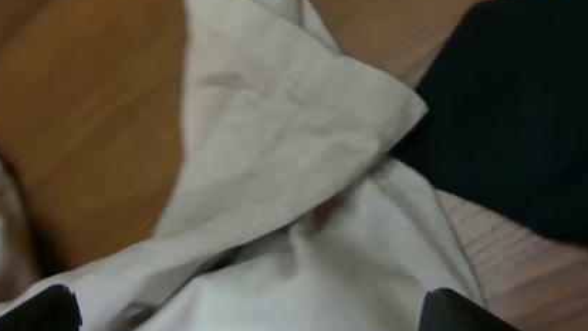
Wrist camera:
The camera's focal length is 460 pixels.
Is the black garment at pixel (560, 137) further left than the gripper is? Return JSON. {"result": false}
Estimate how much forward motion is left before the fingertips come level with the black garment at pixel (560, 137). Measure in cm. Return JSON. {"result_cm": 11.5}
